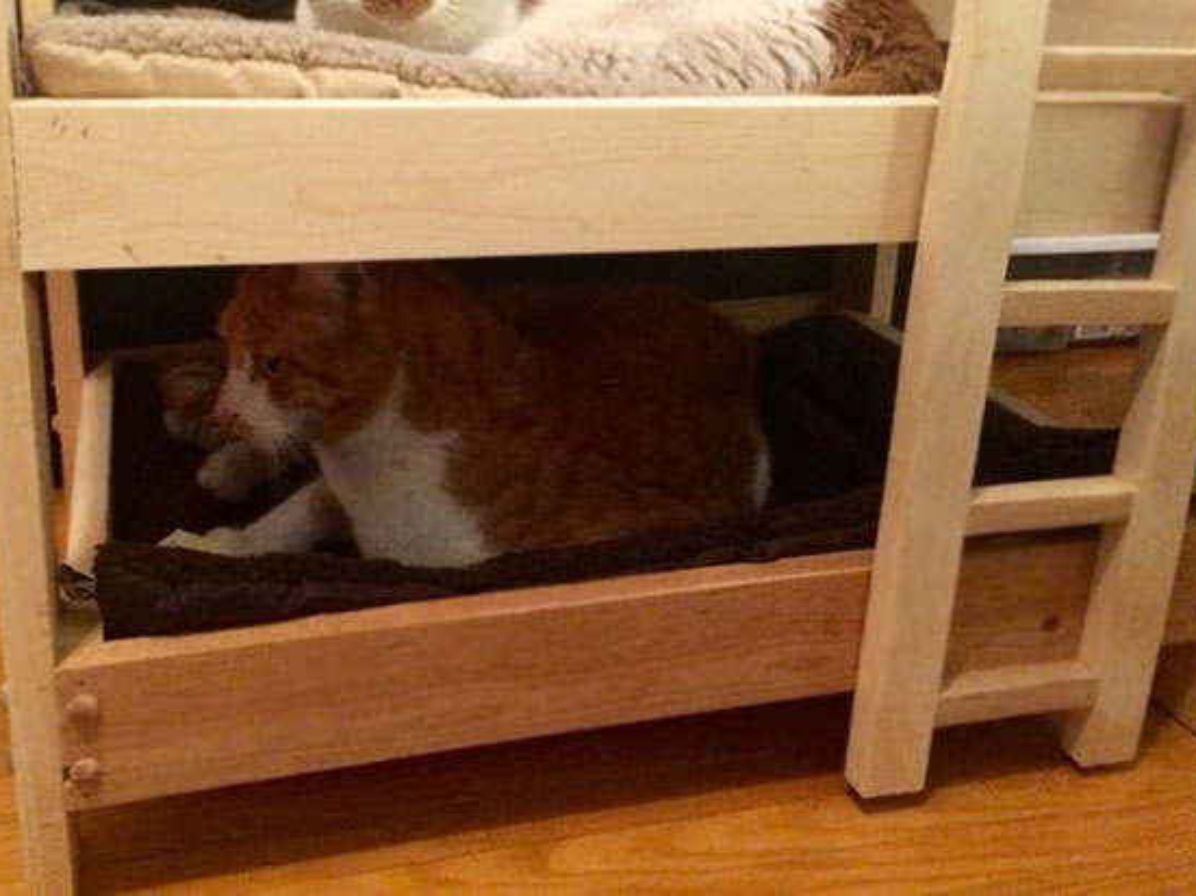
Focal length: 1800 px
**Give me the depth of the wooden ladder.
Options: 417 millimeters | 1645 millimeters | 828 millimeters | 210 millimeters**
828 millimeters

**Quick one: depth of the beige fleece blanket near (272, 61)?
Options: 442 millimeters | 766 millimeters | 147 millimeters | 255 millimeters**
766 millimeters

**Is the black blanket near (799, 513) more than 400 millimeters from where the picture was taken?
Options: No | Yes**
Yes

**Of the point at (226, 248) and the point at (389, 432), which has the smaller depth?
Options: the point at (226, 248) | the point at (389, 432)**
the point at (226, 248)

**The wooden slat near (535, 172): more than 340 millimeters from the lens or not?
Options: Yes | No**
Yes

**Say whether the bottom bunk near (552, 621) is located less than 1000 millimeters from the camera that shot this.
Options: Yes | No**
Yes

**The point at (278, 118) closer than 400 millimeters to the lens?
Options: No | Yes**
No

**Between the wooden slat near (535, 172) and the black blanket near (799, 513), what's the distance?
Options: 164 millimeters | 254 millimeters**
254 millimeters

